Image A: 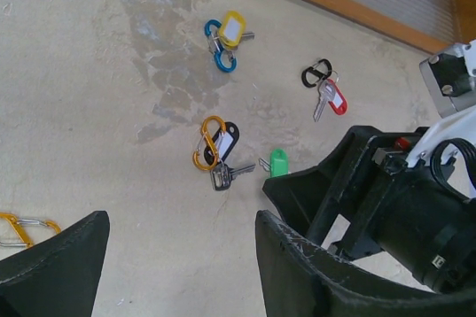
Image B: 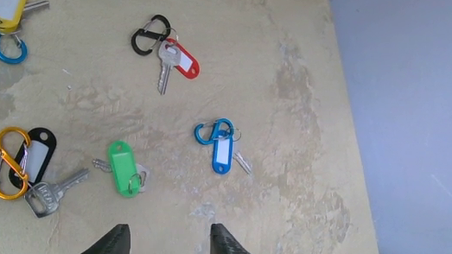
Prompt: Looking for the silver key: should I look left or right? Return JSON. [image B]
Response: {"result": "left"}

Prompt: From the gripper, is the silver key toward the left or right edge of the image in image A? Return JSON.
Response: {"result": "right"}

